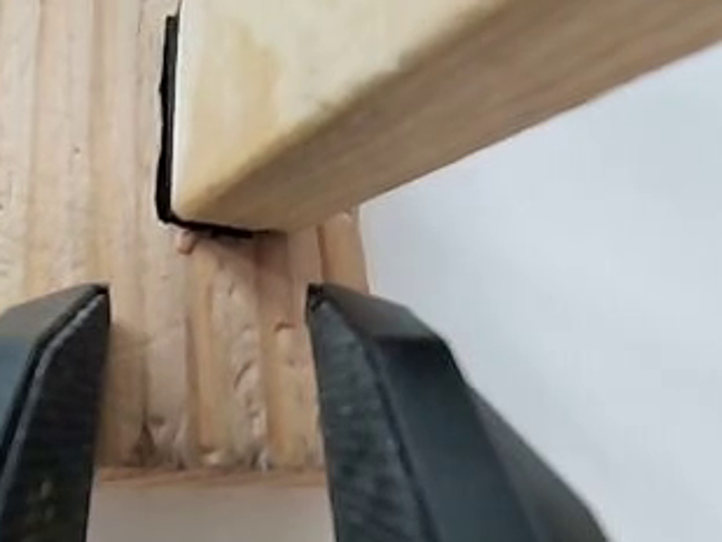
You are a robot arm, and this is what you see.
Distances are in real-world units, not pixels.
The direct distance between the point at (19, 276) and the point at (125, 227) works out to 17 mm.
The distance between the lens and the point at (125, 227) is 104 mm.
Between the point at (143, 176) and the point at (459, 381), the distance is 62 mm.
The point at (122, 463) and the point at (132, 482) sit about 8 mm from each other.
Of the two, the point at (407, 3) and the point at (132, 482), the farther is the point at (132, 482).
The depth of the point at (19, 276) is 95 mm.
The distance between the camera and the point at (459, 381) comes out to 72 mm.
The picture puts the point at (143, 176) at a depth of 108 mm.
